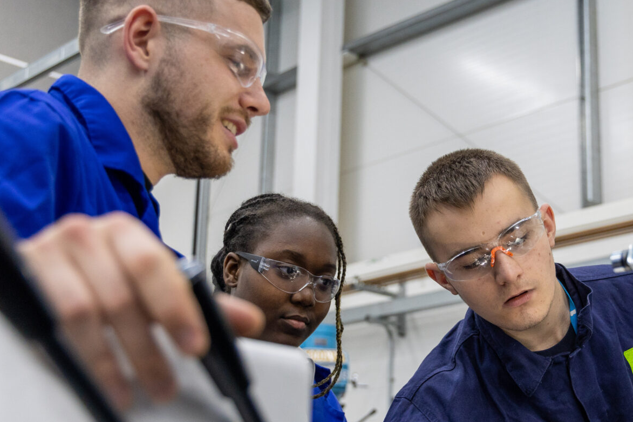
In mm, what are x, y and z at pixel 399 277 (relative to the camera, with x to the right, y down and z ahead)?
(505, 404, 5410)

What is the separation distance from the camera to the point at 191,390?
1.59ft

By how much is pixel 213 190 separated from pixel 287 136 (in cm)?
249

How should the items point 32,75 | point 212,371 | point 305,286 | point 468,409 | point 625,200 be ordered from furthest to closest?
point 625,200
point 32,75
point 305,286
point 468,409
point 212,371

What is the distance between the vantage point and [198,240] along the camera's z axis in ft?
11.8

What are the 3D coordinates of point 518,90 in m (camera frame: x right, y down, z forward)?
(1.21, -0.72, 5.29)

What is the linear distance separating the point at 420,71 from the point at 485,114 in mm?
716

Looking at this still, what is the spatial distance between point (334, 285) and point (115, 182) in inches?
32.4

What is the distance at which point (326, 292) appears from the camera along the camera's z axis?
6.01 feet

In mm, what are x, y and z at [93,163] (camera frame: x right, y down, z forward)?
(-237, -50, 973)

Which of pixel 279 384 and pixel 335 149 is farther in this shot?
pixel 335 149

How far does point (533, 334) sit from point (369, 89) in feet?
15.9

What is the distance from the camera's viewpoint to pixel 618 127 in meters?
4.79

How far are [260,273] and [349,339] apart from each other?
168 inches

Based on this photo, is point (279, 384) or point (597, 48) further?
point (597, 48)

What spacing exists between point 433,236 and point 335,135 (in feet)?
15.0

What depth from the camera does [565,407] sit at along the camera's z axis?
1437 mm

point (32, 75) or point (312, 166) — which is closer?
point (32, 75)

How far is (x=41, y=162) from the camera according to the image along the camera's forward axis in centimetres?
83

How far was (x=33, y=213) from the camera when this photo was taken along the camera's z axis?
78cm

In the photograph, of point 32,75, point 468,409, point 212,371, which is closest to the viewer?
point 212,371

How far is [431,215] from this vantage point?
1639mm

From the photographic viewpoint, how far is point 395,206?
583 cm
